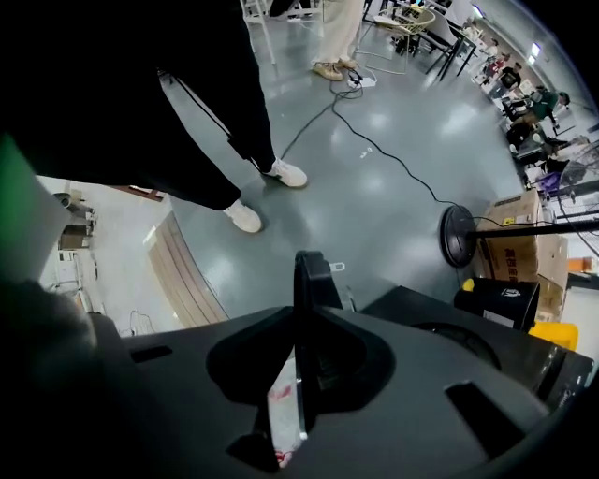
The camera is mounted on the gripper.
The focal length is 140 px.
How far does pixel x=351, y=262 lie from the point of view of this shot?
About 67.3cm from the camera.

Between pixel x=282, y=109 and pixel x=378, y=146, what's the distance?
Roughly 65.0cm in a straight line.

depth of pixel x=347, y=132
It's 70.3cm away.

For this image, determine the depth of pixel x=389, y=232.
Maybe 67.3cm.

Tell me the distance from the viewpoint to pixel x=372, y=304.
Around 64.2cm.

